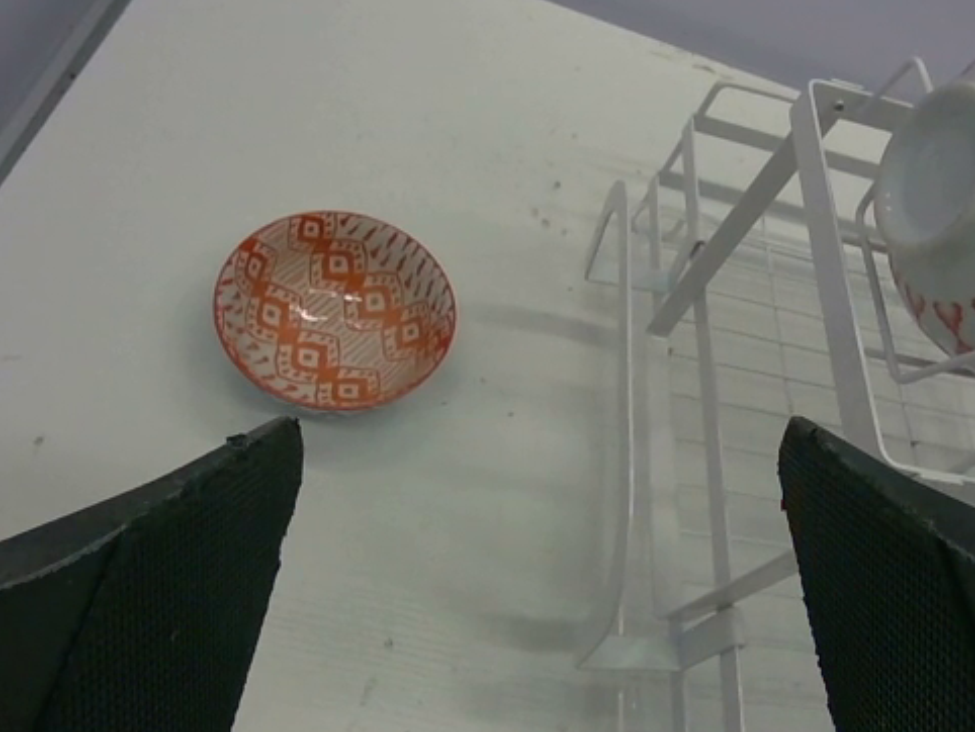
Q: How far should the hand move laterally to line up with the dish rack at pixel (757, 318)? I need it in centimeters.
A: Right by 13.7 cm
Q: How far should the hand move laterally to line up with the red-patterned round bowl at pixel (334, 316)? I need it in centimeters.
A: Left by 12.5 cm
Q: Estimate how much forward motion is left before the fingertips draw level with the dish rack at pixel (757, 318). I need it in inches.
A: Approx. 11.8 in
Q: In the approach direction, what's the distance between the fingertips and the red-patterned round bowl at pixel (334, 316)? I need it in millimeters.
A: Approx. 225 mm
